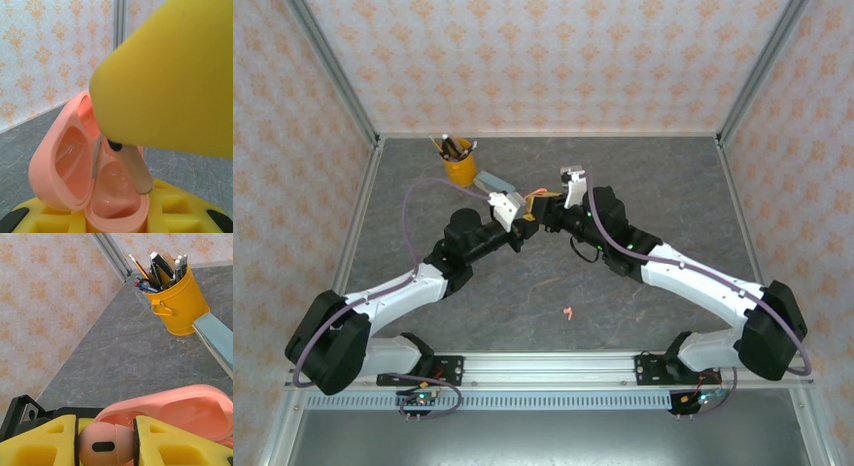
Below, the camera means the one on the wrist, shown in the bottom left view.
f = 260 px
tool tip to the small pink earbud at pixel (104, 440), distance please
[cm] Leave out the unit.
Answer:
1.2
